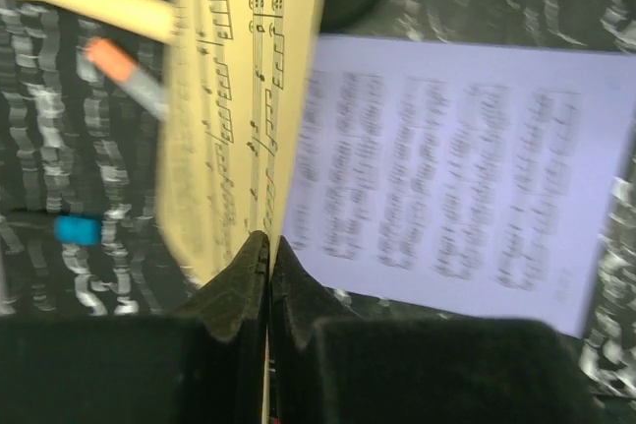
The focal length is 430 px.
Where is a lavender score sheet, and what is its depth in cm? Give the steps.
Position in the image: (465, 139)
Edge pixels: (435, 306), (485, 46)
Apparent size = √((485 - 435)² + (306 - 46)²) = 265 px
True size ≈ 20.8 cm
Distance = focal length · true size / apparent size = 430 · 20.8 / 265 = 33.8 cm
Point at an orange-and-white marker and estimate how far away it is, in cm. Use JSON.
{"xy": [115, 64], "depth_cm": 37.3}
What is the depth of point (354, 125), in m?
0.343
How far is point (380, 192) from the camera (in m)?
0.348
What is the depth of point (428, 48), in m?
0.319
